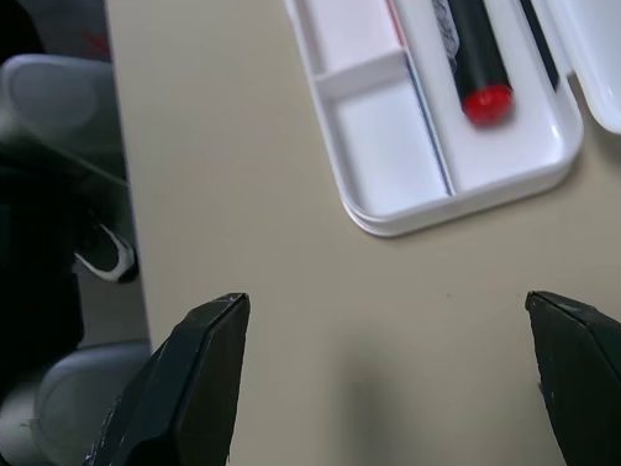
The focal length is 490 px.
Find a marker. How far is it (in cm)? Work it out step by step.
Location: (483, 84)
Edges: (448, 59), (496, 44)
Apparent size = √((496 − 448)² + (59 − 44)²) = 50 px
Real size ≈ 1.8 cm
Depth = focal length × real size / apparent size = 490 × 1.8 / 50 = 17.6 cm
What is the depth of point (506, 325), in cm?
16.9
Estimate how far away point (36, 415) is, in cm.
30.9
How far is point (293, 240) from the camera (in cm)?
18.8
